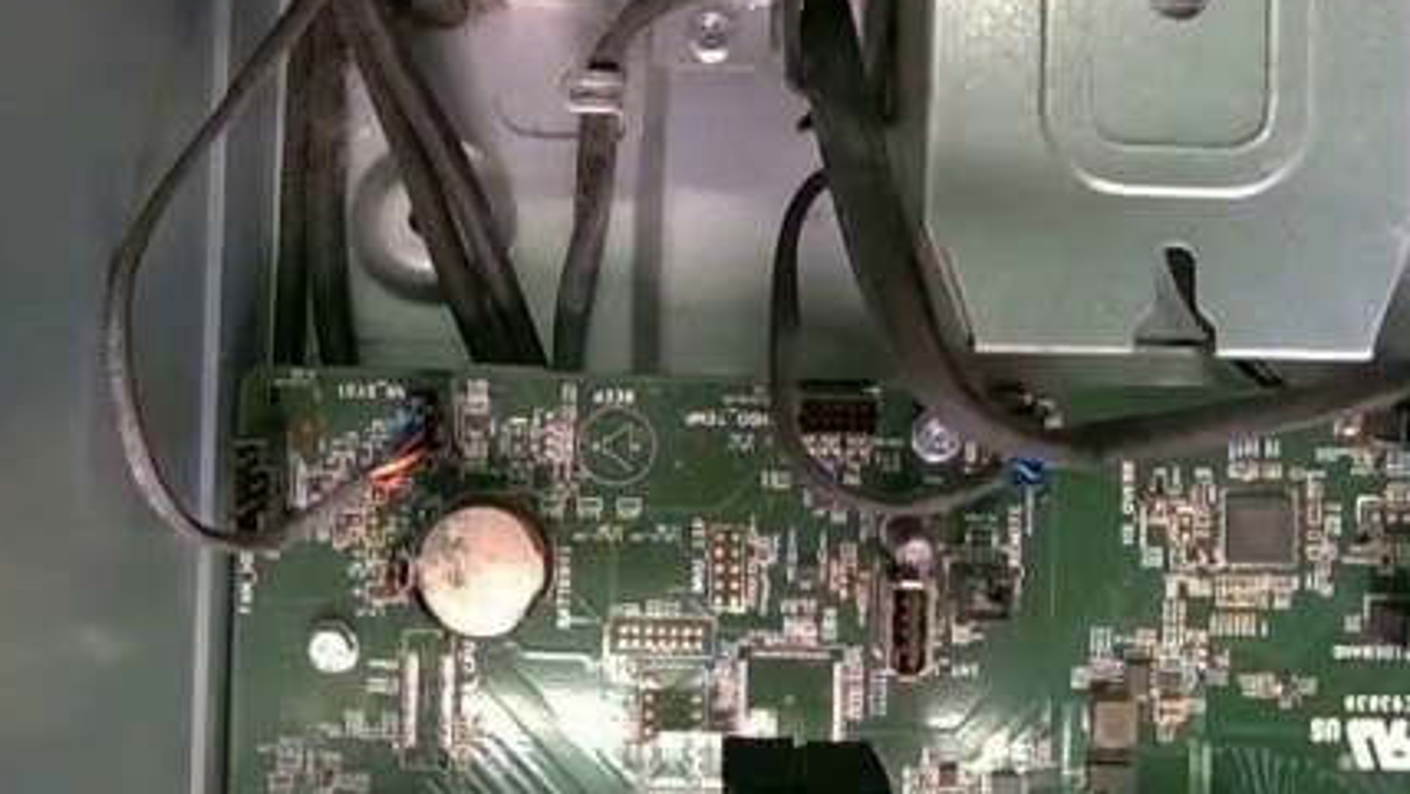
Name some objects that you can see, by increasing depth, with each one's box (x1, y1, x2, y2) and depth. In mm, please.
1. black cable: [336, 7, 507, 366], 217 mm
2. silver metal bracket: [560, 66, 626, 125], 220 mm
3. black cable: [303, 10, 359, 366], 221 mm

